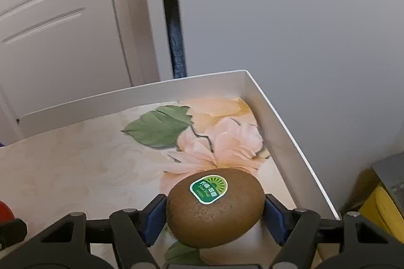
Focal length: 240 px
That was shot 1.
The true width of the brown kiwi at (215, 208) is 5.4 centimeters.
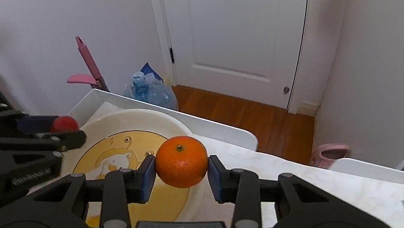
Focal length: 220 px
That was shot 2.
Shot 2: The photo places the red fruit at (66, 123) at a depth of 20.0 centimeters.
